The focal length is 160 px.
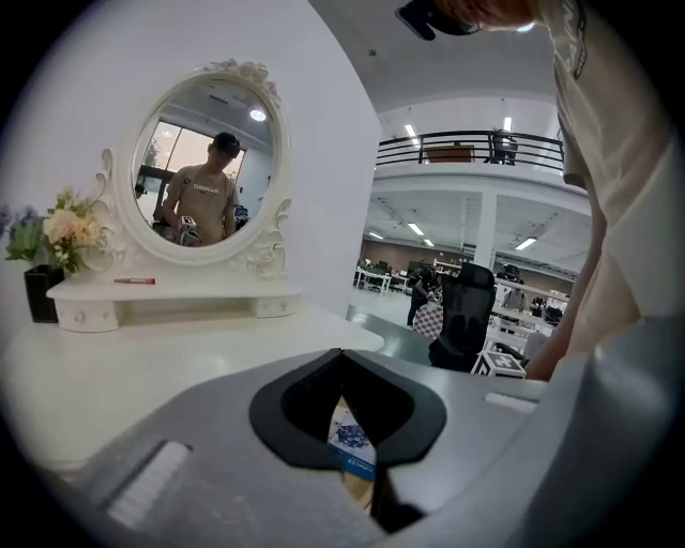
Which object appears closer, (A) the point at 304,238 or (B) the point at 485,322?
(A) the point at 304,238

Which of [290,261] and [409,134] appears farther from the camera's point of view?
[409,134]

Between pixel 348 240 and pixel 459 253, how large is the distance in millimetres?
5115

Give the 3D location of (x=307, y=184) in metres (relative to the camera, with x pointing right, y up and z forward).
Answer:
(-0.153, 0.381, 0.655)

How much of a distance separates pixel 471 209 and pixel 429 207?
3.095 feet

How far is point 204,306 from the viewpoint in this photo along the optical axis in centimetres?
37.7

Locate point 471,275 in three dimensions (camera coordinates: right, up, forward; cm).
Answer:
(103.3, -3.7, 109.6)

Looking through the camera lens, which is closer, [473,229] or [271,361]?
[271,361]

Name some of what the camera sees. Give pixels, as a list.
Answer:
- oval mirror [203,161]
- packet [350,441]

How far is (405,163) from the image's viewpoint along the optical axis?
2.95 metres

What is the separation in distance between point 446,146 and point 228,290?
157.60 inches

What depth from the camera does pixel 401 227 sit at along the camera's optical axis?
471.7cm

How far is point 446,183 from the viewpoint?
229.6cm

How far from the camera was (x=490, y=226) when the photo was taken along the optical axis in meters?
1.86

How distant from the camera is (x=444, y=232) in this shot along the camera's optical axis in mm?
4400

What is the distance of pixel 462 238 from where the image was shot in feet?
13.66

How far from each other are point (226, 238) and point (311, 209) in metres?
0.39

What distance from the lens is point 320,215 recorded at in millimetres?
760
